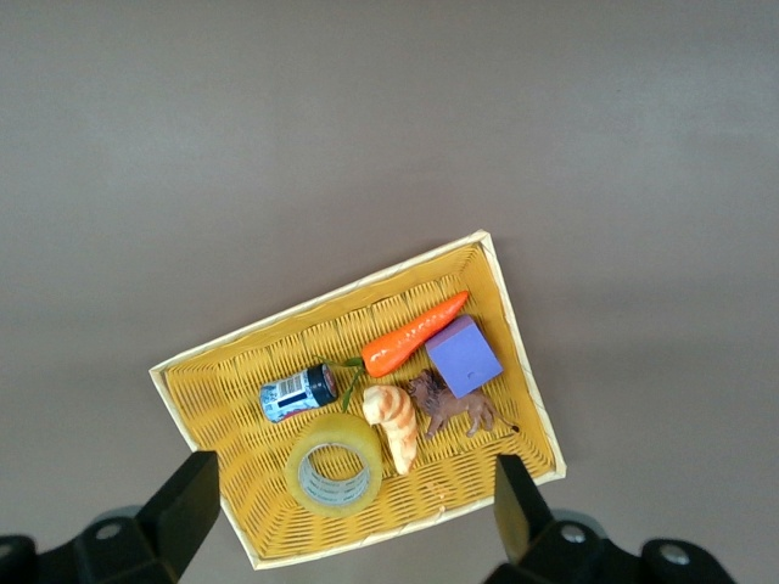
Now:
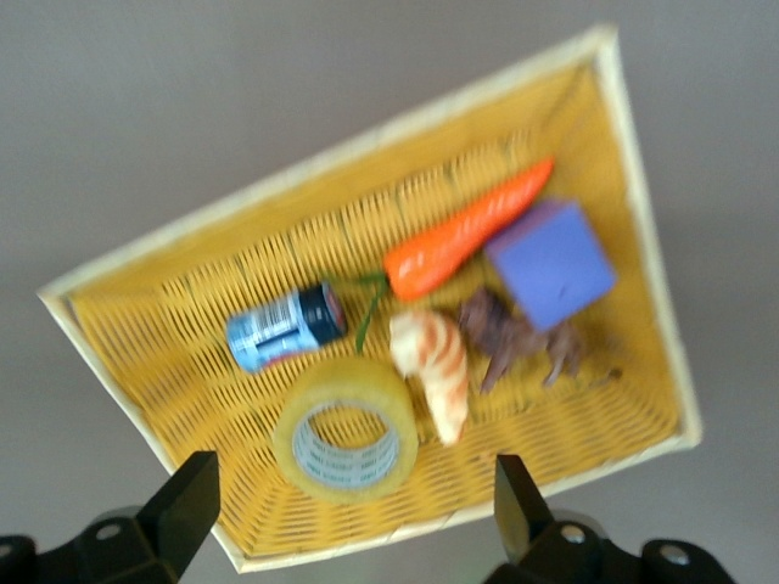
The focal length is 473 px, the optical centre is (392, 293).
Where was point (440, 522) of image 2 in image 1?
[397, 531]
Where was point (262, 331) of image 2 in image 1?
[282, 395]
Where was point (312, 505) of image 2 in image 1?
[309, 521]
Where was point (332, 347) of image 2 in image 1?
[327, 407]
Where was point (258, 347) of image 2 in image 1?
[279, 405]
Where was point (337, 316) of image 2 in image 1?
[331, 386]
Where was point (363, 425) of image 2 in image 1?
[347, 463]
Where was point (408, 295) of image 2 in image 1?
[377, 373]
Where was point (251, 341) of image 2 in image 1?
[275, 401]
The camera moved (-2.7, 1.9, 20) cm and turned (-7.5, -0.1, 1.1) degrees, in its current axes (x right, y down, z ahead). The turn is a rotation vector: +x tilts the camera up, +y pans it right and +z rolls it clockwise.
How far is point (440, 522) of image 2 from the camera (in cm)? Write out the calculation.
In image 1: (397, 531)
Lens distortion: small
With the camera's turn undone = (397, 531) rotated by (7.5, 0.1, -1.1) degrees = (401, 458)
Disparity in y = 458 - 522 = -64 px
Pixels from centre = 458 - 293 = 165 px
Depth = (focal length * move down - pixels from centre * move ahead) / disparity = (473 * 1.9 - 165 * 20) / (-64) = (898.7 - 3300) / (-64) = -2401.3 / (-64) = 37.5 cm
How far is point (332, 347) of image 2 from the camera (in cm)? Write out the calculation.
In image 1: (327, 407)
Lens distortion: small
With the camera's turn undone = (327, 407) rotated by (7.5, 0.1, -1.1) degrees = (331, 344)
Disparity in y = 344 - 347 = -3 px, too small to triangulate
Depth ≈ 39.0 cm
